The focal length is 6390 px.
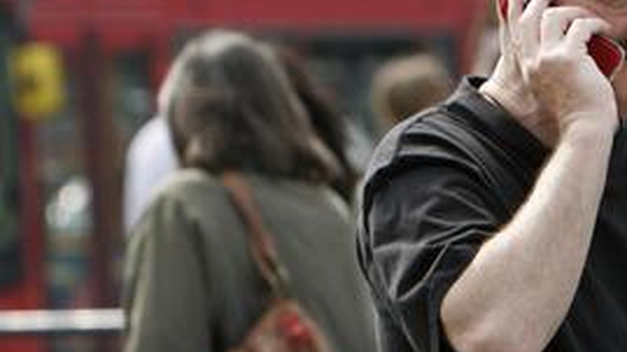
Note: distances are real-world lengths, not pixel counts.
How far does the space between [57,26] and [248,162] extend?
591 inches

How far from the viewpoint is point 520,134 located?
6.06 metres

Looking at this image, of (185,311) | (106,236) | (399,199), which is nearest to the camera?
(399,199)

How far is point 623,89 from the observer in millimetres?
5995

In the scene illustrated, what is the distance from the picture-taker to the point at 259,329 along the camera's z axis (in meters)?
9.67

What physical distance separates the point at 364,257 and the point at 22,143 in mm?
18630

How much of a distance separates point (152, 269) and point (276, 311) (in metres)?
0.20

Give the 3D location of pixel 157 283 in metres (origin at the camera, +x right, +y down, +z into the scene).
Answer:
(-0.24, 0.16, 9.66)

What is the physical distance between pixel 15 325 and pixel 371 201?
9810mm

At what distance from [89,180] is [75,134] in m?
0.19

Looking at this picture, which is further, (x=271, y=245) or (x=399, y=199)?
(x=271, y=245)

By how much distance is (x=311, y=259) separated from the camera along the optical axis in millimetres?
9997

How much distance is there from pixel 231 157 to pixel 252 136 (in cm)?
5

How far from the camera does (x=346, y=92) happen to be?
27260 mm

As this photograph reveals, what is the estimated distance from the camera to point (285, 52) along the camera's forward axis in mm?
11014

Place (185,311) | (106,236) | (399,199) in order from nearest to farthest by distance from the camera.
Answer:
(399,199) < (185,311) < (106,236)

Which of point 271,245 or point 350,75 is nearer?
point 271,245

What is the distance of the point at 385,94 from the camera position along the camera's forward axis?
1536 cm

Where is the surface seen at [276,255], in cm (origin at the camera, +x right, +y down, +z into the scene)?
(-6, 12, 988)

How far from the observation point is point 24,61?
24636 millimetres

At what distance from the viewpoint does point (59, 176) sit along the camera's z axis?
82.7 feet

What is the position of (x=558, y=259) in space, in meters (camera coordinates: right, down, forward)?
(0.22, 0.07, 5.65)
